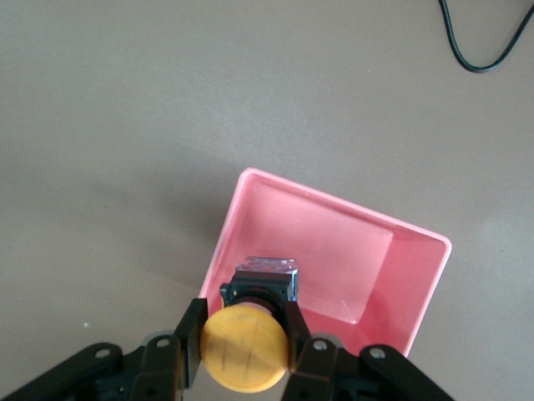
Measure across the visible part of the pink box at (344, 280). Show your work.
Real span: about 14.4 cm
Opposite edges: (219, 237), (426, 308)
Apparent span = sqrt((426 - 219)^2 + (308 - 237)^2) = 219 px
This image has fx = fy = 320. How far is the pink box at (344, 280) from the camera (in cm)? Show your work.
Distance from the camera = focal length * real span / apparent span = 320 * 14.4 / 219 = 21.0 cm
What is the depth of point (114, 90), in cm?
26.2
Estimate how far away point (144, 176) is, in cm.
26.9
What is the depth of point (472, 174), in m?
0.274
